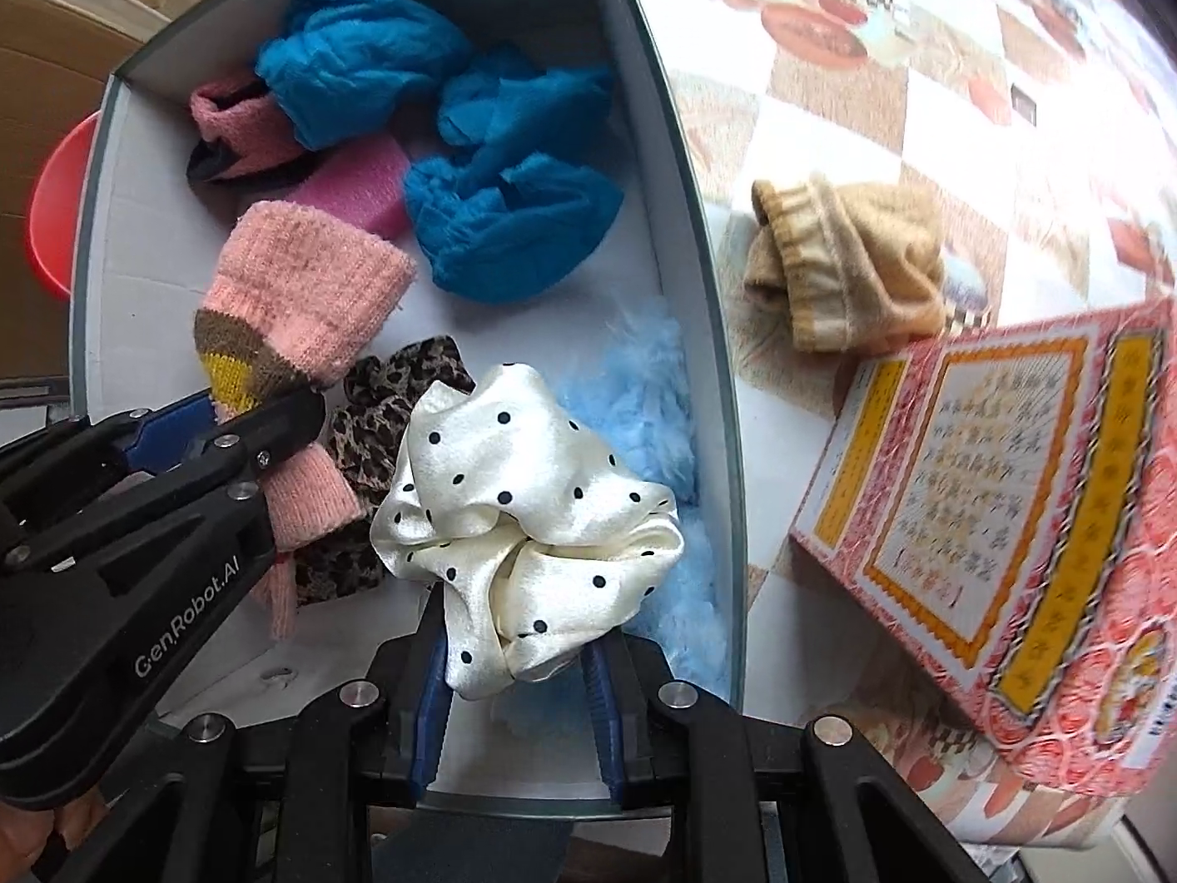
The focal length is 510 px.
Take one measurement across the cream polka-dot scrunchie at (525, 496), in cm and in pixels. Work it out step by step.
Actual span: about 6.1 cm
Edges: (424, 393), (597, 639)
Span in pixels = sqrt((597 - 424)^2 + (639 - 393)^2) = 301 px
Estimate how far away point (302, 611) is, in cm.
22.2
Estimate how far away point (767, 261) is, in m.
0.15
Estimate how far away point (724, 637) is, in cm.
9.9
